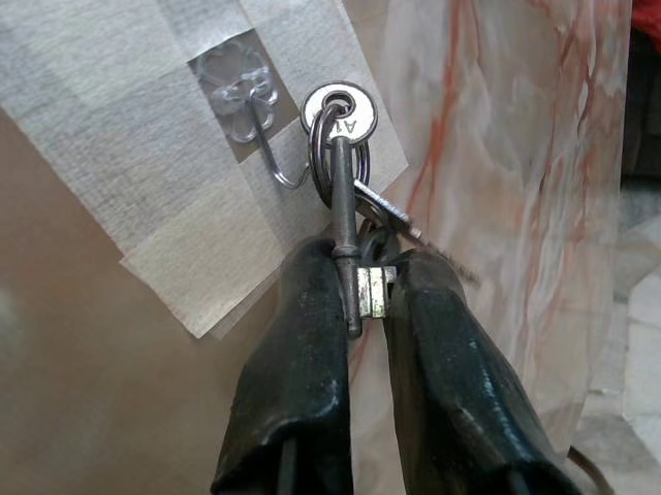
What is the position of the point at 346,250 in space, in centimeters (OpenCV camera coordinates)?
(0.4, 0.0, 9.6)

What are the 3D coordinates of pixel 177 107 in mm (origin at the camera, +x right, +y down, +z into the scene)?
(-36, -33, 96)

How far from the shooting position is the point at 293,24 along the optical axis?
4.57 inches

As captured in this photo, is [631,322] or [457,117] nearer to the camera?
[457,117]

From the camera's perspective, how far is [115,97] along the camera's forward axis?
0.087 m

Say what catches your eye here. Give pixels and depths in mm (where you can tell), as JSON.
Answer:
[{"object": "keys", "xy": [347, 196], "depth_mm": 105}, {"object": "small clear hook", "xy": [258, 129]}]

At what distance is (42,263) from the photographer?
0.084m

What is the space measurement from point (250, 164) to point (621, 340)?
3.578 feet

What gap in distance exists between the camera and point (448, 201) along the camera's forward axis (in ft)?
0.692

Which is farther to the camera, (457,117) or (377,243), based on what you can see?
(457,117)

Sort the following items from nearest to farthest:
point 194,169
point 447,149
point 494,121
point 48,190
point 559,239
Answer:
1. point 48,190
2. point 194,169
3. point 447,149
4. point 494,121
5. point 559,239

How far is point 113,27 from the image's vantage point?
8.4cm

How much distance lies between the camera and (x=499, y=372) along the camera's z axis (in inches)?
2.42

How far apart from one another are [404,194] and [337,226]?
0.275 ft

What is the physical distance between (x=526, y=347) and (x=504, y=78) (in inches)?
9.27

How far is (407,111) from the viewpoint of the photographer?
169 millimetres

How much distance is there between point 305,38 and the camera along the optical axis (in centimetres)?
12.0

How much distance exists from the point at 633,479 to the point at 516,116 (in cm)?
90.8
